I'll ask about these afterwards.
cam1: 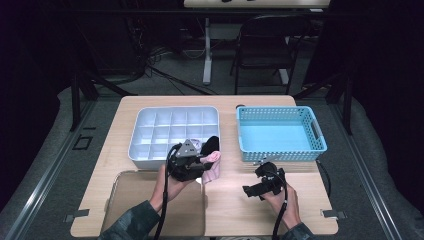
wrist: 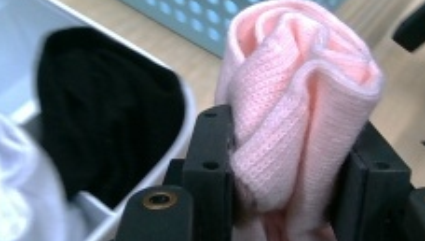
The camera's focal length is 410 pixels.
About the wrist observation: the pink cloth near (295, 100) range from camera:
8.4 cm
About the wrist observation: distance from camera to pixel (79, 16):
20.8 cm
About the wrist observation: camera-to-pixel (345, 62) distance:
8.8 cm
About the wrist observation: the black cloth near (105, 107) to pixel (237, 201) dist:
9.9 cm
